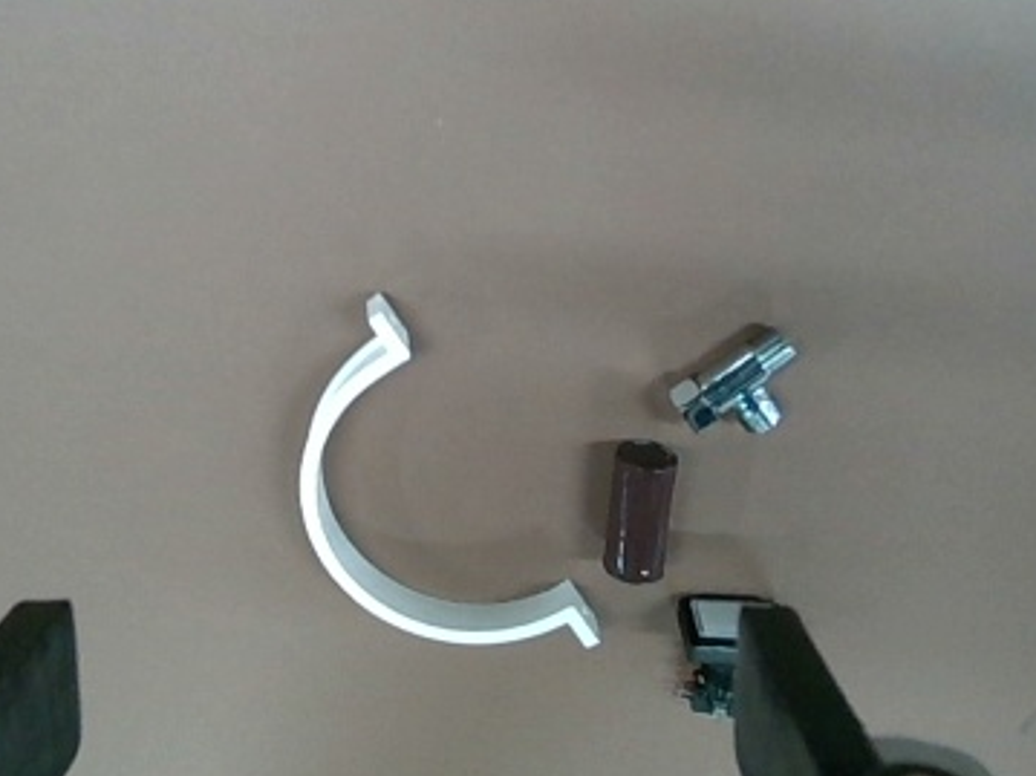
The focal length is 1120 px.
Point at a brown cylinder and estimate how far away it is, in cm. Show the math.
Pixel: (642, 512)
Edge pixels: (632, 584), (647, 443)
Apparent size = √((647 - 632)² + (584 - 443)²) = 142 px
Physical size ≈ 6.8 cm
Distance = focal length · physical size / apparent size = 1120 · 6.8 / 142 = 53.6 cm
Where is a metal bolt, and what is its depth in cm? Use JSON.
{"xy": [734, 385], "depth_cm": 50.6}
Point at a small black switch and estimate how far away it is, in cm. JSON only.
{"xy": [711, 627], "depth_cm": 53.7}
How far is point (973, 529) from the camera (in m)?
0.550
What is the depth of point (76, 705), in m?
0.159
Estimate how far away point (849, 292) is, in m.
0.514
